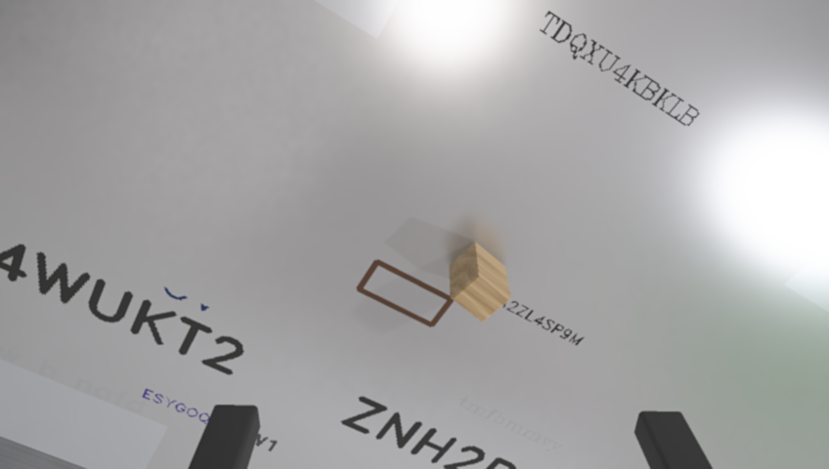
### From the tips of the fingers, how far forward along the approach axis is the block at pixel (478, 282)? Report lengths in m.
Roughly 0.121 m ahead of the tips.

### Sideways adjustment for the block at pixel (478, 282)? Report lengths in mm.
Roughly 21 mm right.

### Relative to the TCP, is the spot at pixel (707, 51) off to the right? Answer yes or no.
yes

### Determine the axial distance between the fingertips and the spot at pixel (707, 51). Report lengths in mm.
143 mm ahead.

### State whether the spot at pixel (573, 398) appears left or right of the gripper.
Looks like right.

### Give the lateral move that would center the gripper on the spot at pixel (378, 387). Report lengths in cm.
Roughly 2.8 cm left.

